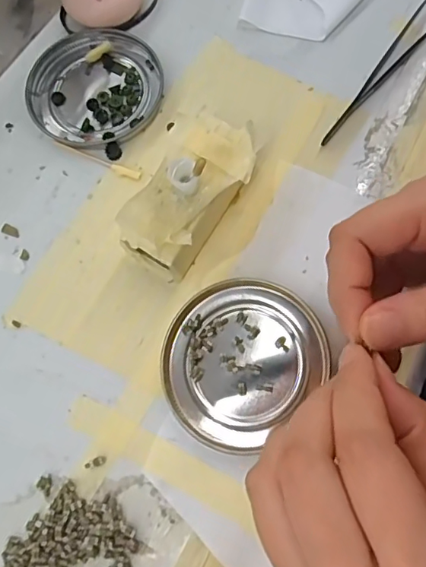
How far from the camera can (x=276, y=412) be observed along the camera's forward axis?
25.4 cm

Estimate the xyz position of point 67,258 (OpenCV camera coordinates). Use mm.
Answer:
(-78, -15, 285)

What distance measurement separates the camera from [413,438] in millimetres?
182

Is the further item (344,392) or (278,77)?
(278,77)

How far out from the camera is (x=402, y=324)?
7.34 inches

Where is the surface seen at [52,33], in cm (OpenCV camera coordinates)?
(-10.2, -15.9, 31.6)

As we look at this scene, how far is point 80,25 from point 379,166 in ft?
0.67

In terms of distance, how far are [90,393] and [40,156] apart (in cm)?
13.6

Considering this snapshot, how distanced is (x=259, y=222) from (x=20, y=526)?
18.2 centimetres

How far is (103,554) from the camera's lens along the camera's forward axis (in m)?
0.25

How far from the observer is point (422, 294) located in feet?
0.62

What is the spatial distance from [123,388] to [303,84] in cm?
19.8

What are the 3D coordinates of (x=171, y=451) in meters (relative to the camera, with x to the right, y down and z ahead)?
(-0.019, 0.078, 0.258)

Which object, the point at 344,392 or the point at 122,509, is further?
the point at 122,509

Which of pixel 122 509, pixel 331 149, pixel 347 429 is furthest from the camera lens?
pixel 331 149

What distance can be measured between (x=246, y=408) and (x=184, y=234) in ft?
0.29

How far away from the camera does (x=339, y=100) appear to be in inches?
11.44

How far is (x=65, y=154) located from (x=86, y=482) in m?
0.17

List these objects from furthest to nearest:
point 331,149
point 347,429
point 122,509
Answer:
point 331,149 > point 122,509 > point 347,429

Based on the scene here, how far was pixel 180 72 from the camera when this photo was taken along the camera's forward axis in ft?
0.99

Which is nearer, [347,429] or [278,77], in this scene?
[347,429]

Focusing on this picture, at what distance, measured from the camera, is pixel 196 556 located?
249 millimetres

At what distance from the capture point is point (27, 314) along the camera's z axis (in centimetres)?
28.0
